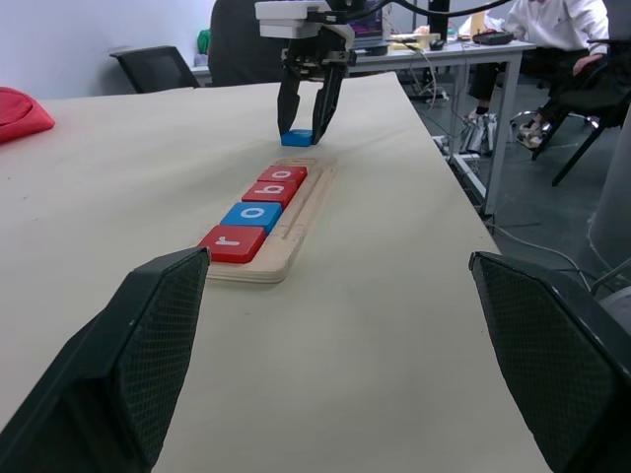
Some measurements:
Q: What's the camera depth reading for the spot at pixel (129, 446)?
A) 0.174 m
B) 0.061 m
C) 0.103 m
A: B) 0.061 m
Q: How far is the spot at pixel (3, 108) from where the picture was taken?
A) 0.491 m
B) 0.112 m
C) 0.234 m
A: A) 0.491 m
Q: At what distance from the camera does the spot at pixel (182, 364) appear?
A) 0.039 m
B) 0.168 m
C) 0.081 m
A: C) 0.081 m
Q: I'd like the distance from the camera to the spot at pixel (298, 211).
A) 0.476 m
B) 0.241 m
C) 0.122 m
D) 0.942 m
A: B) 0.241 m
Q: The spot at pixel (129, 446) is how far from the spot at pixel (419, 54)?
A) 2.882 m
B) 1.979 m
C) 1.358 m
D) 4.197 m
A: C) 1.358 m
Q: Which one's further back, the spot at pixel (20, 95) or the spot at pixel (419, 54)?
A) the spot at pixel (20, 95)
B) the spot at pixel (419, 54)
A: B) the spot at pixel (419, 54)
